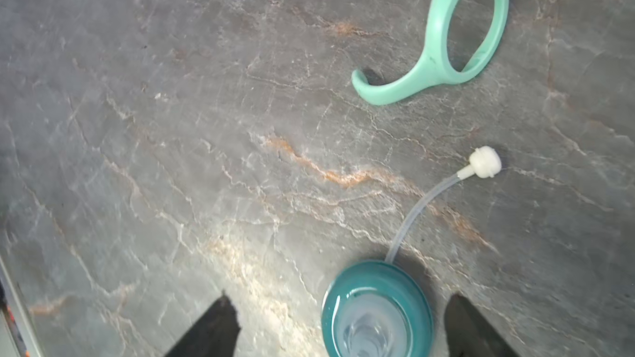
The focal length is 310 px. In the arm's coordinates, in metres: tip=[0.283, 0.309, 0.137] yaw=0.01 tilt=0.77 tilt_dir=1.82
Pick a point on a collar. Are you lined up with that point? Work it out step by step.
Collar: at (375, 328)
Spot straight below the gripper: (376, 277)
Offset right in the picture ≈ -0.001 m
Offset up in the picture ≈ -0.025 m
Picture right, in the arm's axes = (cos(yaw), sin(yaw)) = (cos(0.01), sin(0.01)) = (1.000, 0.010)
Picture up, in the arm's axes = (-sin(yaw), cos(yaw)) = (-0.010, 1.000)
Move = offset right · picture right + offset up · picture up = -0.001 · (1.000, 0.010) + (-0.025) · (-0.010, 1.000) = (-0.001, -0.025) m
Target = tip + move = (0.283, 0.309) + (-0.001, -0.025) = (0.282, 0.284) m
Distance to move = √((-0.001)² + (-0.025)²) = 0.025 m
Lined up (within 0.02 m)? 0.025 ≥ 0.02, so no
